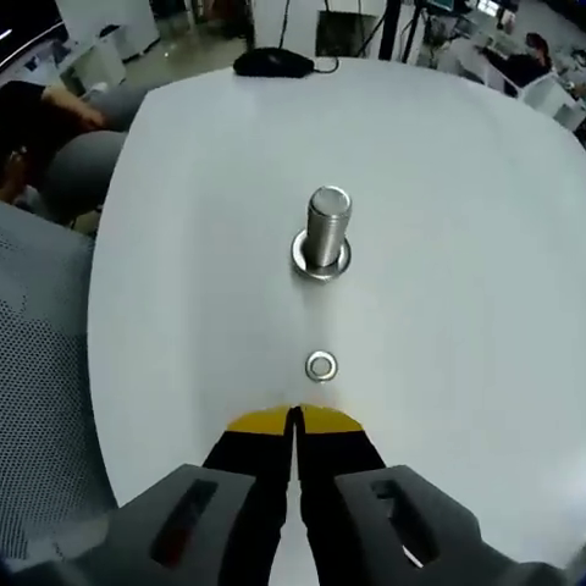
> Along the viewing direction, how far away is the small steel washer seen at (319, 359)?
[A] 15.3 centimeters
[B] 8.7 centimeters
A
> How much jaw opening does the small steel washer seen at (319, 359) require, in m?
0.019 meters
